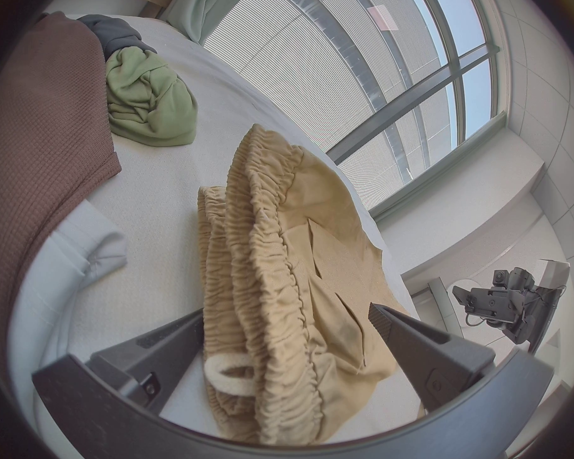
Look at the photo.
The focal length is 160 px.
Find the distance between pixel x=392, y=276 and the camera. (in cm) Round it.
56cm
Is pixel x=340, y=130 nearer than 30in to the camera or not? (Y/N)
N
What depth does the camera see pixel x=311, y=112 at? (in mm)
1061mm
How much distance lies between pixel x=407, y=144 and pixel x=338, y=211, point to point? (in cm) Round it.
185cm
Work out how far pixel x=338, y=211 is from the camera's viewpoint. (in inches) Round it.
6in
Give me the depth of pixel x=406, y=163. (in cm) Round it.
150cm
